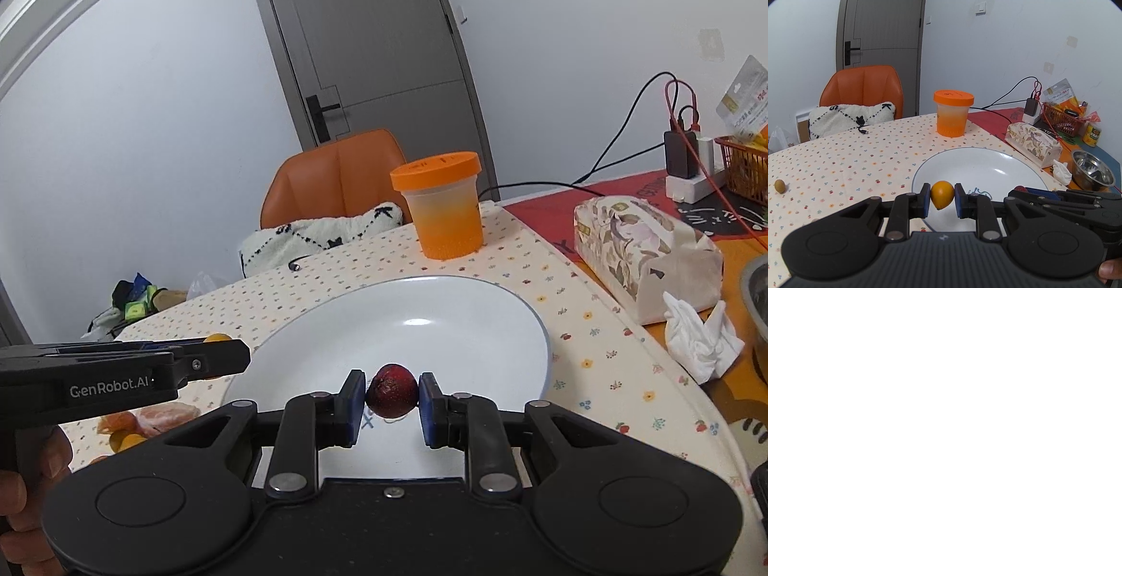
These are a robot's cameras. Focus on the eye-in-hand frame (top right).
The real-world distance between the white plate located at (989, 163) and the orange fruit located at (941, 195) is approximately 18.6 cm.
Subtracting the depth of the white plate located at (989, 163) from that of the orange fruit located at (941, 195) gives -16.5 cm.
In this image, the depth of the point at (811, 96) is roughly 111.3 cm.
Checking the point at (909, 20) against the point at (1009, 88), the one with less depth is the point at (1009, 88).
